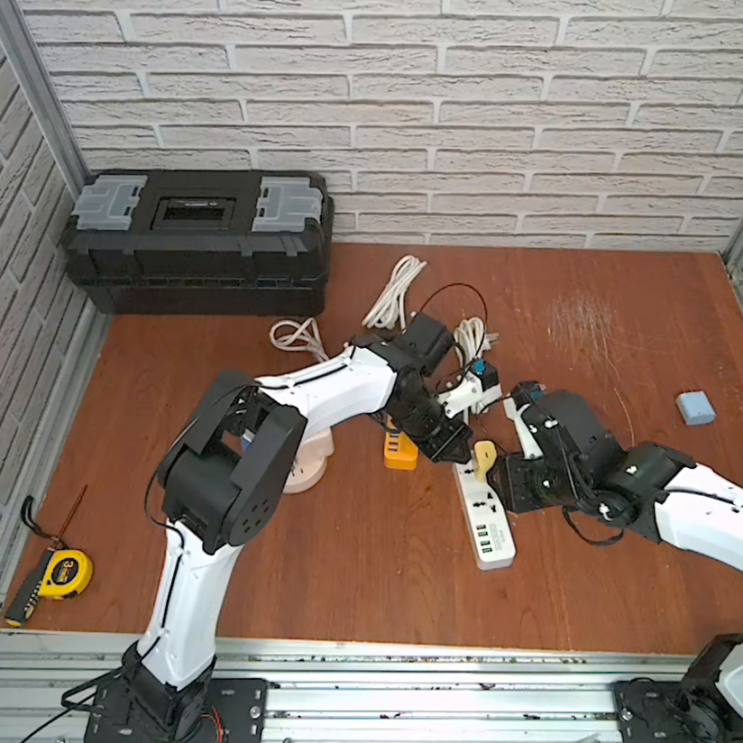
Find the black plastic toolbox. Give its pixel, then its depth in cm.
(134, 242), 100.5 cm
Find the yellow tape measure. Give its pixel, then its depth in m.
(59, 573), 0.836 m
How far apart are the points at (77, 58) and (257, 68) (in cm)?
26.6
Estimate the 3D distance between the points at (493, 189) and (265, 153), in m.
0.41
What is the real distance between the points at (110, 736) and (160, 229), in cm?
67.3
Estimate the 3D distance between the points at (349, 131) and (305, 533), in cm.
63.2
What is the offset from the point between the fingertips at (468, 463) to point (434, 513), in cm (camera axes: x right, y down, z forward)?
-4.9, 6.9, -0.9
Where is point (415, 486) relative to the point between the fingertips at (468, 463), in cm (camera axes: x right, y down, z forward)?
-7.5, 3.8, 1.7
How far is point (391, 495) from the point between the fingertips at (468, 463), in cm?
11.9
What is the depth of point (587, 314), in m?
1.14
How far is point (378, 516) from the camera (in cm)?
91.6
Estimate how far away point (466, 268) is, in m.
1.22
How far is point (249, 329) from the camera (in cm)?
109.8
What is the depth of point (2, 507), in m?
0.94
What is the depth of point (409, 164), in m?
1.14
